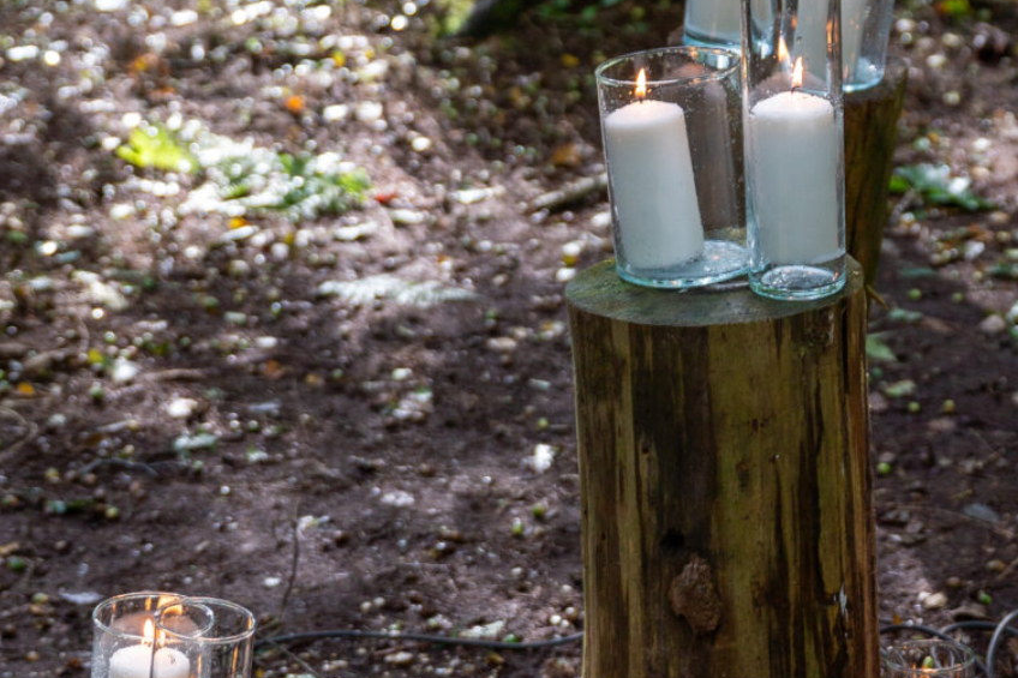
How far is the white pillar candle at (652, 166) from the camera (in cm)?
256.8
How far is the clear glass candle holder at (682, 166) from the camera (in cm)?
259.2
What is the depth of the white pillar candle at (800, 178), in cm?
253.5
